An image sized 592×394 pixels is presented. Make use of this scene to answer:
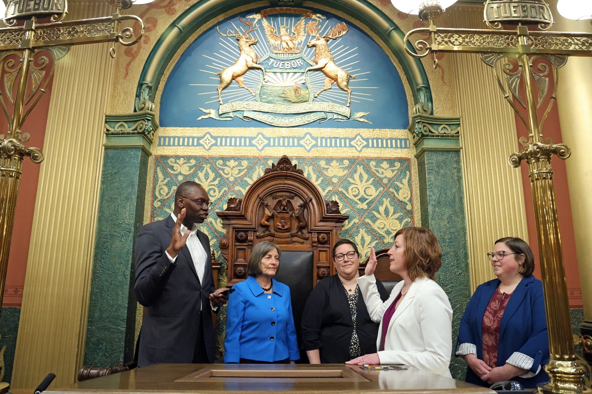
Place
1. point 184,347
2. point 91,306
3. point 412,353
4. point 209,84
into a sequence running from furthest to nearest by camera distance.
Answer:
point 209,84
point 91,306
point 184,347
point 412,353

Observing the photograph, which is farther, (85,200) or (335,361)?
(85,200)

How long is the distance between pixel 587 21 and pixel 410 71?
172 centimetres

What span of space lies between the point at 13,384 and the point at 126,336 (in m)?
1.01

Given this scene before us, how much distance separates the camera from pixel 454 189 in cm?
478

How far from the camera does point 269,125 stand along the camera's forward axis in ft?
16.8

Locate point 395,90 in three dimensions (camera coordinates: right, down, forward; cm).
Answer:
(108, -116, 532)

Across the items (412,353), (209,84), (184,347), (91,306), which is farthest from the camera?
(209,84)

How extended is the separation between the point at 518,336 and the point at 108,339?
131 inches

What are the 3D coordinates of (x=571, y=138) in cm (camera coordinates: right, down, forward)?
(265, -56, 470)

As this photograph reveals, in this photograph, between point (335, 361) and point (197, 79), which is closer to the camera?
point (335, 361)

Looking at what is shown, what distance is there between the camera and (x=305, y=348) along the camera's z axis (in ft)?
11.3

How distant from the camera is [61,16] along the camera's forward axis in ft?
10.4

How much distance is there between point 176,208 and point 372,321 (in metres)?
1.55

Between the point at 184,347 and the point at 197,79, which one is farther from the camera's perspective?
the point at 197,79

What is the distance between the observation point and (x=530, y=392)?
180 centimetres

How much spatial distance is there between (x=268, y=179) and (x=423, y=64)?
81.3 inches

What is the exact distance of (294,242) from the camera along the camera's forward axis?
4.71 meters

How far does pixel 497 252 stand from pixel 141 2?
3016 millimetres

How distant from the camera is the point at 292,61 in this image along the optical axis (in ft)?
17.5

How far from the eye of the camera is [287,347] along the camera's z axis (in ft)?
11.7

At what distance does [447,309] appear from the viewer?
7.95 ft

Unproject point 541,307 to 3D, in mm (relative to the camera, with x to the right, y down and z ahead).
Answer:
(1431, 645, 2852)
